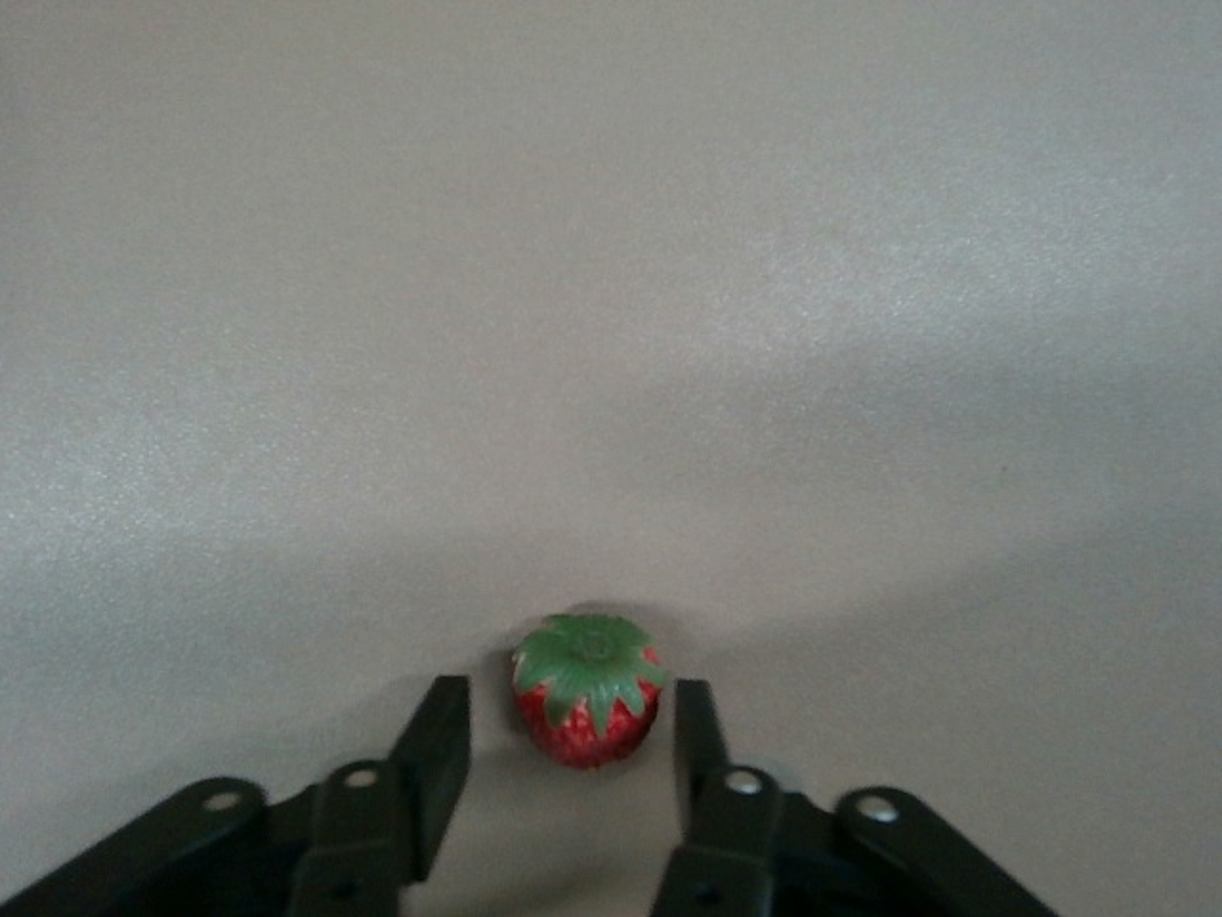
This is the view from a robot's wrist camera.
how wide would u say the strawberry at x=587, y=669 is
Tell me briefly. It's about 2.9 cm across.
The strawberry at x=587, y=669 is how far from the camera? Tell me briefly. Roughly 14.7 cm.
